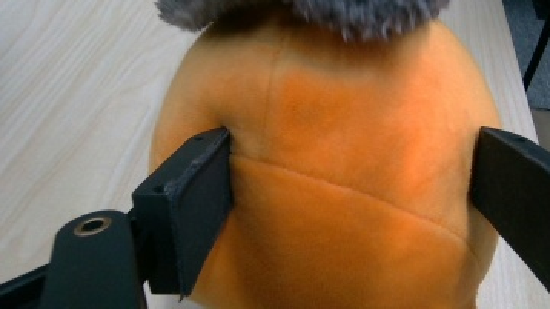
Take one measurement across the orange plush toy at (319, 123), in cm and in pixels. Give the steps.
Real size: about 10.1 cm
Endpoints: (159, 123), (498, 123)
Size in pixels = 498 - 159 = 339 px
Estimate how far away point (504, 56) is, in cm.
22.7
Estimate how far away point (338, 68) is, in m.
0.079
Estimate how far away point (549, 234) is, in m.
0.069
